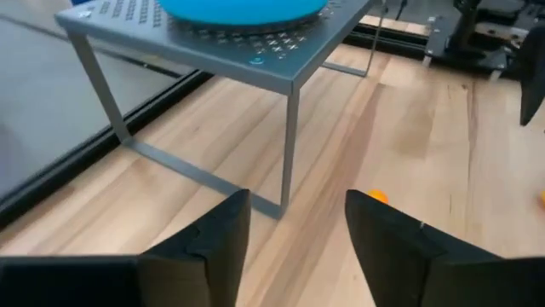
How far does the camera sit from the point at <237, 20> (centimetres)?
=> Looks like 18.4 centimetres.
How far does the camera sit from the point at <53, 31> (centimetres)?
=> Looks like 264.1 centimetres.
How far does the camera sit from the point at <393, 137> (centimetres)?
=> Looks like 35.6 centimetres.
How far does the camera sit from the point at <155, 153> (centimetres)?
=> Looks like 33.3 centimetres.
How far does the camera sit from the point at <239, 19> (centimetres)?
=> Looks like 18.4 centimetres.
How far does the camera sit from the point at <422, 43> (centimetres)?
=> Looks like 52.1 centimetres.
